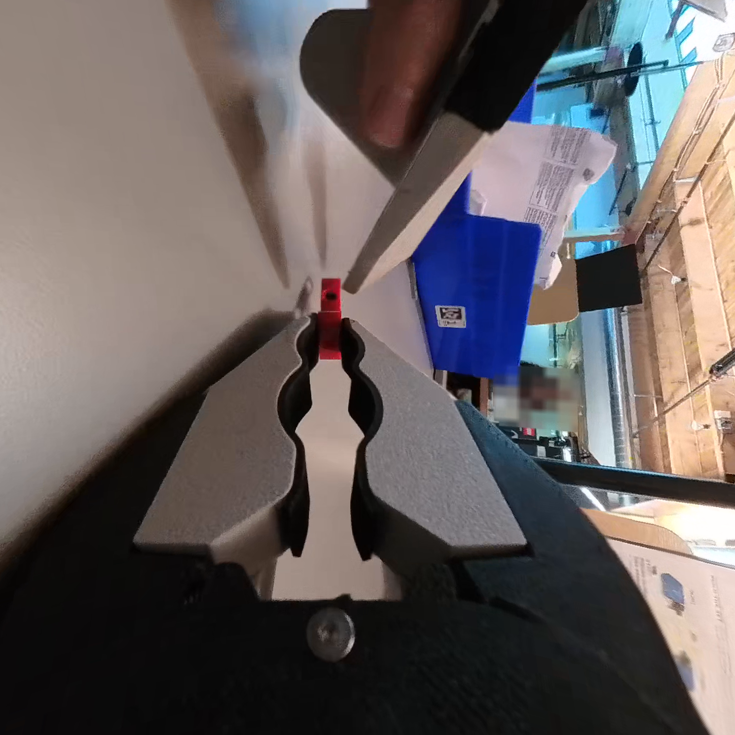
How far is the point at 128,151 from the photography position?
7.7 cm

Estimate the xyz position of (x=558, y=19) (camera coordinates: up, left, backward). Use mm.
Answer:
(75, -40, -88)

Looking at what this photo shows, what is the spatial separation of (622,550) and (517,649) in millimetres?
513

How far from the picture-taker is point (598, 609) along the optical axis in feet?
0.198

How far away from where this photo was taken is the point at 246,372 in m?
0.100

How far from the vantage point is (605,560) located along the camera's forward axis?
6.7 cm

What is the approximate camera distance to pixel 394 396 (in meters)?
0.096

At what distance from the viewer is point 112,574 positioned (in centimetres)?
5.7

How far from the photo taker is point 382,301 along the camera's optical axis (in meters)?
0.282

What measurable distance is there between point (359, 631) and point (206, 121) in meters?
0.117

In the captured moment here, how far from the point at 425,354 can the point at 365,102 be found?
38.5 cm

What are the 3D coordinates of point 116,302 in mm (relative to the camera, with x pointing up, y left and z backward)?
(14, 52, -77)

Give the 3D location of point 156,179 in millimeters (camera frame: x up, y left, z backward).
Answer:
(43, 48, -85)

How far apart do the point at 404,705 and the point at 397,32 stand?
127mm

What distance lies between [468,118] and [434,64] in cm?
1.5

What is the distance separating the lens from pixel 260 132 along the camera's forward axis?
4.92 inches

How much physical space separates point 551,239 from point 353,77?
430mm

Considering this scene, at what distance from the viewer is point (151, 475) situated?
0.072 m
